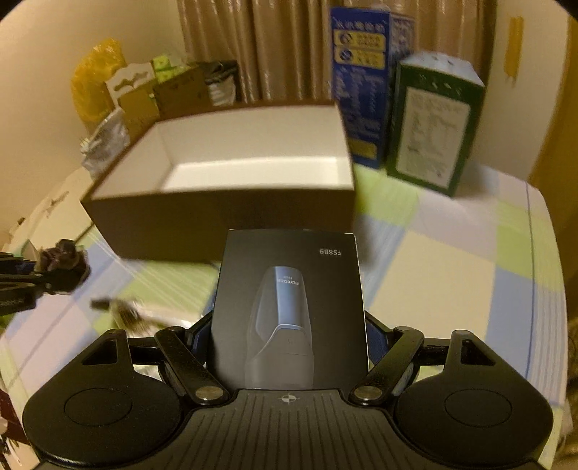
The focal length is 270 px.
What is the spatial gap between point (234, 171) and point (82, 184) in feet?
3.818

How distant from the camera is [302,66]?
1.188 m

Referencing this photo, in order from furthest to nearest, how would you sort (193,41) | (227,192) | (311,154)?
1. (193,41)
2. (311,154)
3. (227,192)

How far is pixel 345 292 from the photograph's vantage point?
0.122 metres

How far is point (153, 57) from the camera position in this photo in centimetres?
127.9

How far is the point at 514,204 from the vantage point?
0.360 metres

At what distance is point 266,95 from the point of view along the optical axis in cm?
141.5

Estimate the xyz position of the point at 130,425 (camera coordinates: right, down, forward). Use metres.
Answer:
(-0.033, 0.036, 0.040)

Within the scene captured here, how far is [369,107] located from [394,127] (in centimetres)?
5.0

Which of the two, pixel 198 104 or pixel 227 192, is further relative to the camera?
pixel 198 104

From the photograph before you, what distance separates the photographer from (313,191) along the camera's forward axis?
0.235 meters

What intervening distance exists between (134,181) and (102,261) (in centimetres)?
13.9

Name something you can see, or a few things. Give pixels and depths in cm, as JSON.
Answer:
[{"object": "blurred brush", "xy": [119, 307], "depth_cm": 26.1}, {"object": "black shaver carton", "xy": [289, 307], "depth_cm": 11.4}]

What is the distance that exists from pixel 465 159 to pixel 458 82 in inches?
4.62

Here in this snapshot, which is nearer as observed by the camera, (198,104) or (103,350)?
(103,350)

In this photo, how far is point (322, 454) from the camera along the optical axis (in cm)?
3.9

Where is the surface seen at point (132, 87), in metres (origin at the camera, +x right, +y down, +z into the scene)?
(-0.833, -0.861, 1.067)

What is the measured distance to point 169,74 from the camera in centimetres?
105.9
